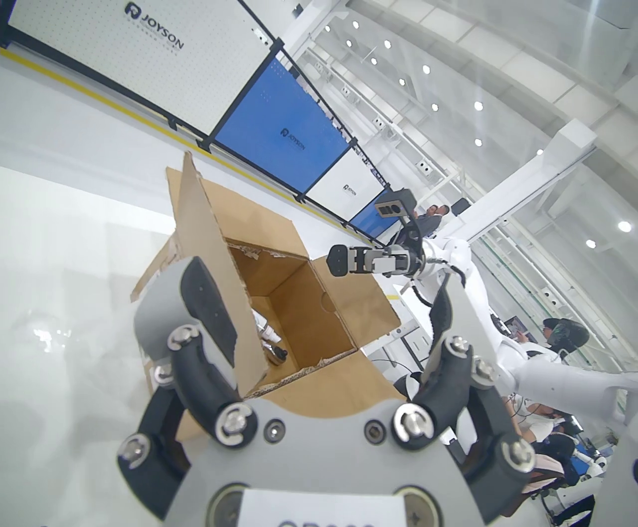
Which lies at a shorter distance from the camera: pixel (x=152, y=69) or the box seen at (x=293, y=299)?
The box seen at (x=293, y=299) is closer.
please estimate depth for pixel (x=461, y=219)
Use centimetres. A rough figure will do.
It's 622 centimetres away.
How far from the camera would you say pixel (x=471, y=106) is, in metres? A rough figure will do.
It's roughly 6.37 metres from the lens.
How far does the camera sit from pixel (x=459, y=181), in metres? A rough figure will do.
6.93 metres or so.
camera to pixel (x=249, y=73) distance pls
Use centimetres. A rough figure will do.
Looks like 202 centimetres.
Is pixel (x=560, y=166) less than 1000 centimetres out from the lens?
Yes
